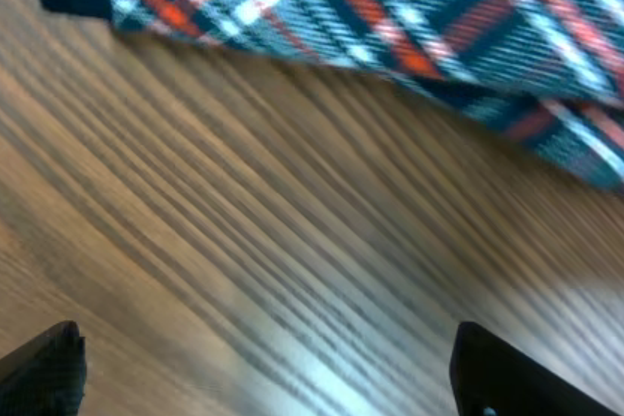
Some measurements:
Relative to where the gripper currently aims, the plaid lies 7.0 centimeters right and 5.5 centimeters up.
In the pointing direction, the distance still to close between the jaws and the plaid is 5.1 centimeters.
